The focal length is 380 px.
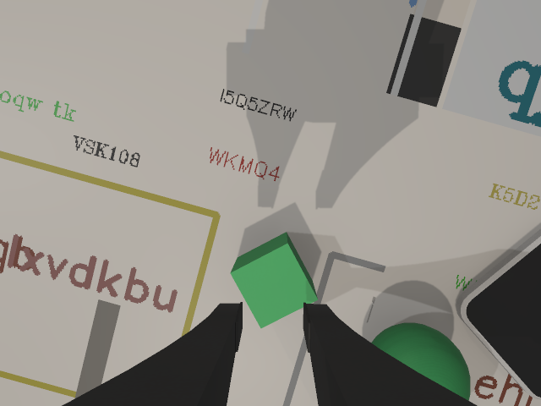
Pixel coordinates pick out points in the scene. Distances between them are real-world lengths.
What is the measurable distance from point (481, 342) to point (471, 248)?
5.1 cm

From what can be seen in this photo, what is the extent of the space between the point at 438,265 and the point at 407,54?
10.7 cm

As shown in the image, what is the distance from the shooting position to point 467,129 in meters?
0.190

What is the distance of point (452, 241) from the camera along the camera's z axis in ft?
0.641

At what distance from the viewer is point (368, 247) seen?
0.197 meters

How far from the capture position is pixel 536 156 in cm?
19.0

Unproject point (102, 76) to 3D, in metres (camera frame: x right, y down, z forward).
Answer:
(-0.084, -0.063, 0.191)

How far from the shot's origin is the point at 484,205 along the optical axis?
19.3 centimetres

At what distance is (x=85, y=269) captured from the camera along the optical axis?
0.201 metres

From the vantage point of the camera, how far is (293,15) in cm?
18.6

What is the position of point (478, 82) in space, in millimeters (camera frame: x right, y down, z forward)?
(102, -59, 187)

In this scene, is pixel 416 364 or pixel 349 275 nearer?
pixel 416 364

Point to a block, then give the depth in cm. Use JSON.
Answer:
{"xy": [273, 280], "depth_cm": 17.0}

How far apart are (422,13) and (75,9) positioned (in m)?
0.169

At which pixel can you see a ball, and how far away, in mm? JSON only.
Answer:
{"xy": [427, 354], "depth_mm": 162}

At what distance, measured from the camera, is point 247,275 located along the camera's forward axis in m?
0.170

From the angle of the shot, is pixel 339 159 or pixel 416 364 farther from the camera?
pixel 339 159

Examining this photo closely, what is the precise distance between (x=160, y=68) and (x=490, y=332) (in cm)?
21.1
